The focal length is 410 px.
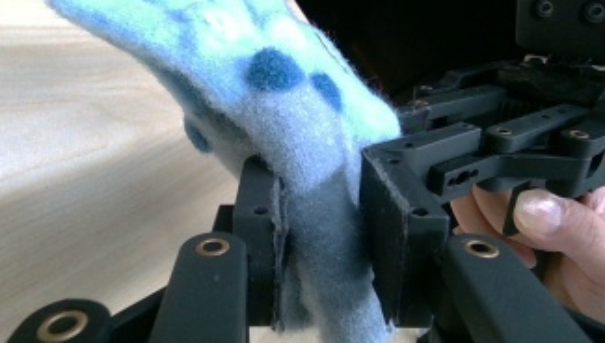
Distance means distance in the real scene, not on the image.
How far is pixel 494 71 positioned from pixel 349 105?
115 millimetres

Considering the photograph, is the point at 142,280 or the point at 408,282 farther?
the point at 142,280

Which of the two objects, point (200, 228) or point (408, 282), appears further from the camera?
point (200, 228)

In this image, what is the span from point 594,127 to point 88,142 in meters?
0.20

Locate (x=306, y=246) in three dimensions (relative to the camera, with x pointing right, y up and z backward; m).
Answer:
(0.001, -0.017, -0.094)

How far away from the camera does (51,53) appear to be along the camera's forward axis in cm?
19.4

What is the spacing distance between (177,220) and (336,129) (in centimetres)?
13.2

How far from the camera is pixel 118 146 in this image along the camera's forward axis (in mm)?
199

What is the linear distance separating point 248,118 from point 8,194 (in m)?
0.12

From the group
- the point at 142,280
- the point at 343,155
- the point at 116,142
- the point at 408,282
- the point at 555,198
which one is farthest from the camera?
the point at 116,142

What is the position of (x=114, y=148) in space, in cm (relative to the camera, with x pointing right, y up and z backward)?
(-9.4, 1.2, -19.7)

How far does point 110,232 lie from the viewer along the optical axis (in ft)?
0.58

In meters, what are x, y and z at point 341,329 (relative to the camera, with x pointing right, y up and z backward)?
(0.009, -0.036, -0.093)

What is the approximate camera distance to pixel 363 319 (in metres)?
0.09

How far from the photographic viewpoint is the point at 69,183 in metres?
0.17

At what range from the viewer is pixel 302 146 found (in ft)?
0.31

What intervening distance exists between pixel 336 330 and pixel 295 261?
18 mm

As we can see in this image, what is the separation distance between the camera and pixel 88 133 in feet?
0.62

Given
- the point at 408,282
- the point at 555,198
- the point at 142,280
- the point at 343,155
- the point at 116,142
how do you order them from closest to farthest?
the point at 408,282 → the point at 343,155 → the point at 555,198 → the point at 142,280 → the point at 116,142

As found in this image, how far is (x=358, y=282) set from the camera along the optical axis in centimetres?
9.4

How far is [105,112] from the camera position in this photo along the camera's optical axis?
7.97 inches

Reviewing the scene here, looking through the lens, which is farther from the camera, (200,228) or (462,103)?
(200,228)

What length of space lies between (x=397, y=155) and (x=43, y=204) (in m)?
0.14
